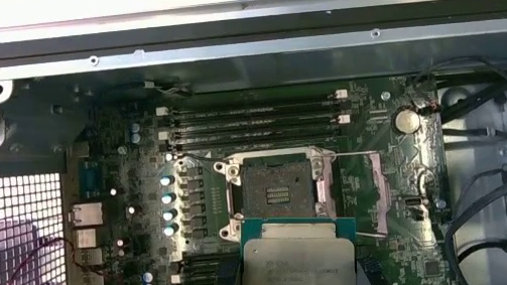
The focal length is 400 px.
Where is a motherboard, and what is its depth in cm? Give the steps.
Location: (171, 168)
Endpoints: (72, 201), (446, 192)
Span in the image = sqrt((446 - 72)**2 + (201 - 192)**2) = 374 px
Actual span ~ 30.5 cm
Depth = focal length * actual span / span in the image = 400 * 30.5 / 374 = 32.6 cm
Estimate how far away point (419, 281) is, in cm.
32.8
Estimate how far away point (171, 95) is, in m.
0.334
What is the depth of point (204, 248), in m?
0.333
